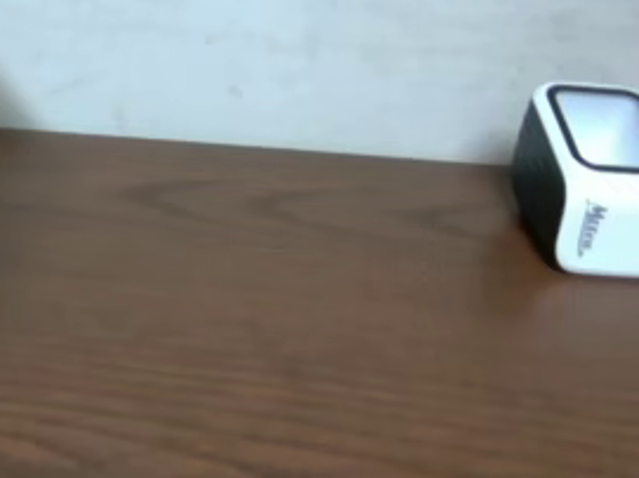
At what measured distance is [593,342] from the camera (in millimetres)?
452

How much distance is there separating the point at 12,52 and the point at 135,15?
0.09 m

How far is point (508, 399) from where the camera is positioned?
397 mm

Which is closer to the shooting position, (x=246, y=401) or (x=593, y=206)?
(x=246, y=401)

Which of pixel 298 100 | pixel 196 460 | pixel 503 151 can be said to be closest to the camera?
pixel 196 460

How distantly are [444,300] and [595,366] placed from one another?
86 millimetres

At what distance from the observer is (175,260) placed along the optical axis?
1.502 ft

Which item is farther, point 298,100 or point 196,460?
point 298,100

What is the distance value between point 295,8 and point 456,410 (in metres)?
0.32

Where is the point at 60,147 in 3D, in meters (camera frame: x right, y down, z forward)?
(-0.200, -0.071, 0.569)

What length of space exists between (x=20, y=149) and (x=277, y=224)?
0.21 m

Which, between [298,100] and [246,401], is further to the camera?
[298,100]

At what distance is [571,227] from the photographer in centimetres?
48.4

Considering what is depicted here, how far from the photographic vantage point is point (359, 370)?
15.55 inches

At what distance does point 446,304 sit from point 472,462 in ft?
0.41

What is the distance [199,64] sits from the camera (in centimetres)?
56.9

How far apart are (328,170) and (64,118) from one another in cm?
20.7

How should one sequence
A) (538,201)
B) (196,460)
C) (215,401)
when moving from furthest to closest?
(538,201) > (215,401) > (196,460)

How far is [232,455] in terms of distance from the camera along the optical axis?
32.9cm

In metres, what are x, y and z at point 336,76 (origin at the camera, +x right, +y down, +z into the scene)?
(0.010, -0.123, 0.593)

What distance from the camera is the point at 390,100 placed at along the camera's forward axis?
610 millimetres

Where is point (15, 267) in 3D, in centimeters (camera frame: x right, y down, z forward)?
(-17.6, 1.6, 42.3)

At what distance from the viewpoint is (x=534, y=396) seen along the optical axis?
1.315 ft
